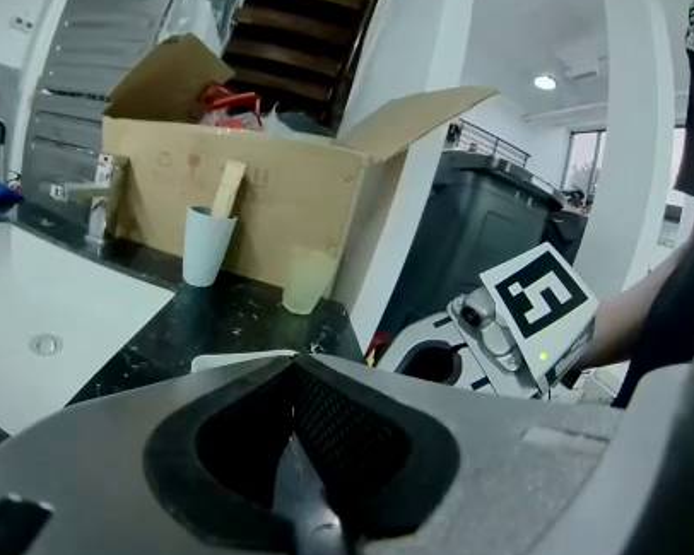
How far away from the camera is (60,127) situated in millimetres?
421

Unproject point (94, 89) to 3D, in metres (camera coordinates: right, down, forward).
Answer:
(-0.749, -0.542, 0.412)

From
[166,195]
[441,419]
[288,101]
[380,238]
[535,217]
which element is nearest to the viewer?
[441,419]

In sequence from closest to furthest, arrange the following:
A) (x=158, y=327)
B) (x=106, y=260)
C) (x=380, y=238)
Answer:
1. (x=158, y=327)
2. (x=106, y=260)
3. (x=380, y=238)

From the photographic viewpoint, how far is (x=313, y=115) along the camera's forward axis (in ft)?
6.61

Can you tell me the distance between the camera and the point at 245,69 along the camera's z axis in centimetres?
158.1

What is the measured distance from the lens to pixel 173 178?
1.190 feet

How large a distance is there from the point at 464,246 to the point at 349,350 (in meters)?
0.68

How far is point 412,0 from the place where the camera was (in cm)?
72.9

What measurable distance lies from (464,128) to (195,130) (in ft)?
19.34

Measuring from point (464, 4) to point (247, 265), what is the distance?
3.135 ft

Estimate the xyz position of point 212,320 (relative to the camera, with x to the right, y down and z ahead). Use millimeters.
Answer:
(-178, 64, 324)

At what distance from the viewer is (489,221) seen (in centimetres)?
86.4

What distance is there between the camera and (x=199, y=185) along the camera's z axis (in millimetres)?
373

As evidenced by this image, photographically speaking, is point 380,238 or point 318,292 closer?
point 318,292

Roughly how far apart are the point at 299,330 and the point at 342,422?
0.32 metres

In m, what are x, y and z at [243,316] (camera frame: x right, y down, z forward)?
(-0.148, 0.062, 0.363)

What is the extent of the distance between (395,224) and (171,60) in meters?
0.68

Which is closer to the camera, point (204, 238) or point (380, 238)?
point (204, 238)

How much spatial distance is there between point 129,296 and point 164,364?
157mm

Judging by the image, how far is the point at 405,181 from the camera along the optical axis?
26.35 inches

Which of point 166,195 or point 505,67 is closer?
point 166,195

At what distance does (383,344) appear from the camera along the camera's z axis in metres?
1.02
